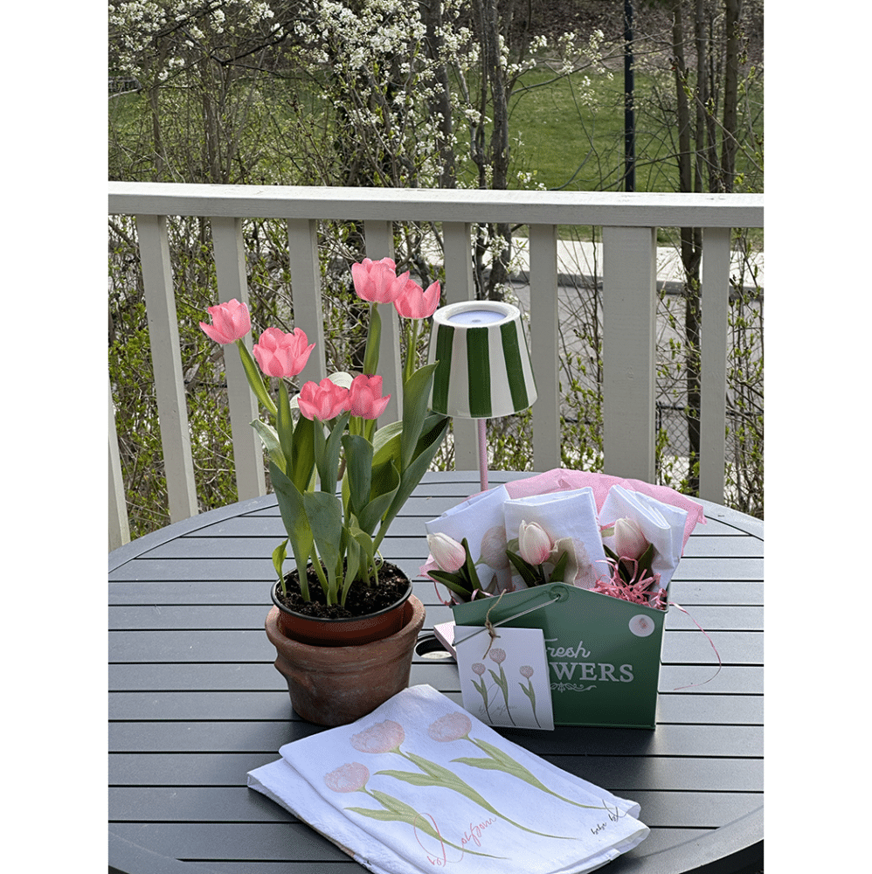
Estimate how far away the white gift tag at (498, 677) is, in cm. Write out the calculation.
Edge pixels: (504, 627), (504, 726)
Real size ~ 9.9 cm
Size in the image = 726 - 627 = 99 px
Focal length ~ 1030 px
Distance from the camera = focal length * real size / size in the image = 1030 * 9.9 / 99 = 103.0 cm
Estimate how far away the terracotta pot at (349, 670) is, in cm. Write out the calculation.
Edge pixels: (265, 625), (423, 625)
Real size ~ 16.1 cm
Size in the image = 423 - 265 = 158 px
Distance from the camera = focal length * real size / size in the image = 1030 * 16.1 / 158 = 105.0 cm
